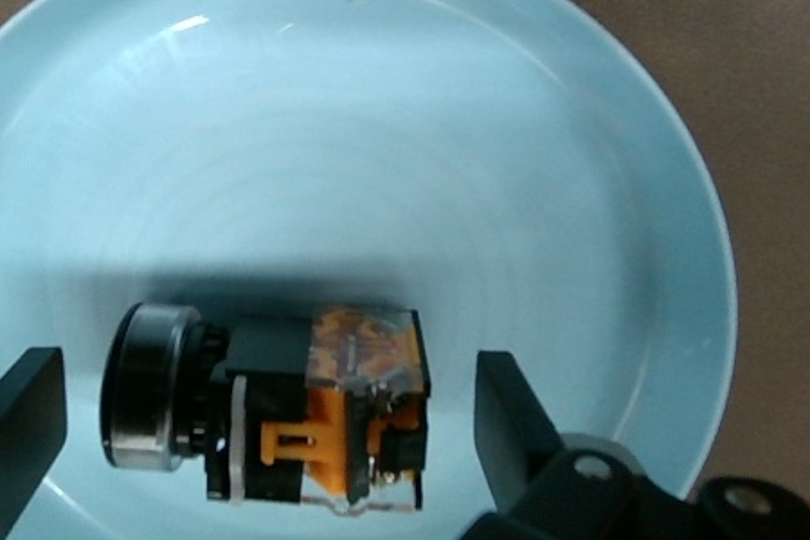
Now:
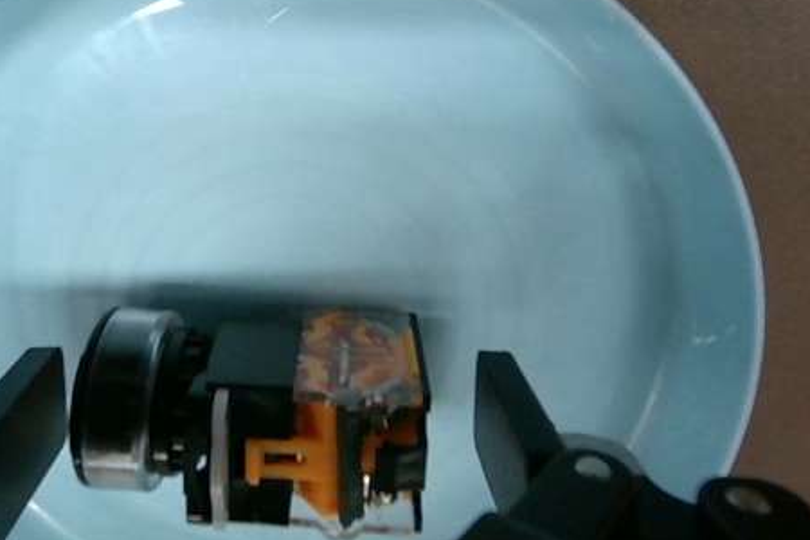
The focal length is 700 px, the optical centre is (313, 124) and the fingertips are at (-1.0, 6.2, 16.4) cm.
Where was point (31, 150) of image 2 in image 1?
[63, 156]
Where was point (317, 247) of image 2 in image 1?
[326, 246]
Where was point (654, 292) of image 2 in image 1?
[636, 292]
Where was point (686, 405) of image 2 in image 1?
[667, 400]
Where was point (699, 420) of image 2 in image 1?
[679, 413]
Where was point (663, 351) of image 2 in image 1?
[645, 349]
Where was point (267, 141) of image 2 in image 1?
[280, 149]
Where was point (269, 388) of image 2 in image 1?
[283, 375]
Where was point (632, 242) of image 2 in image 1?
[616, 245]
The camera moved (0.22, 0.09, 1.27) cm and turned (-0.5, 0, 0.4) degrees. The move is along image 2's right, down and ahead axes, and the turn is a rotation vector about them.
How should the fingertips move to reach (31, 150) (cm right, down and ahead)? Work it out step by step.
Same point in image 1: (63, 156)
Lens distortion: small
With the camera's turn undone = (63, 156) rotated by (0.5, 0, -0.4) degrees = (63, 152)
Disparity in x = 63 - 31 = 32 px
Pixels from centre = 63 - 313 = -250 px
Depth = (focal length · move right - pixels from centre · move ahead) / disparity = (700 · 0.22 - (-250) · 1.27) / 32 = (154 - (-317.5)) / 32 = 471.5 / 32 = 14.7 cm
Right of the camera = (x - centre x) · depth / focal length = (31 - 313) · 14.7 / 700 = -5.9 cm
Down from the camera = (y - centre y) · depth / focal length = (150 - 124) · 14.7 / 700 = 0.5 cm
From the fingertips = (right, down, depth) - fingertips = (-5.9, 0.5, 14.7) - (-1.0, 6.2, 16.4) = (-4.9, -5.7, -1.7) cm
Would closing now pinch that exact spot? no
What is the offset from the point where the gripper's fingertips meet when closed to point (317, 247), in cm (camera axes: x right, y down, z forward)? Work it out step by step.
Same point in image 1: (326, 246)
Lens distortion: small, but there's too little parallax to triangulate reliably
Depth ≈ 15.1 cm
Right of the camera = (x - centre x) · depth / focal length = (317 - 313) · 15.1 / 700 = 0.1 cm
Down from the camera = (y - centre y) · depth / focal length = (247 - 124) · 15.1 / 700 = 2.7 cm
From the fingertips = (right, down, depth) - fingertips = (0.1, 2.7, 15.1) - (-1.0, 6.2, 16.4) = (1.1, -3.5, -1.3) cm
Would closing now pinch that exact spot? no
